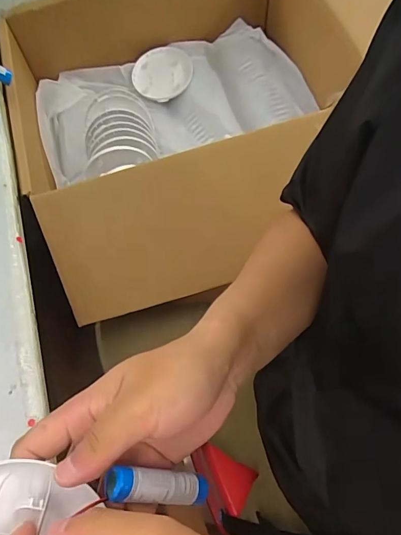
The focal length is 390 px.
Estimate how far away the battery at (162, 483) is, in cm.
23.1
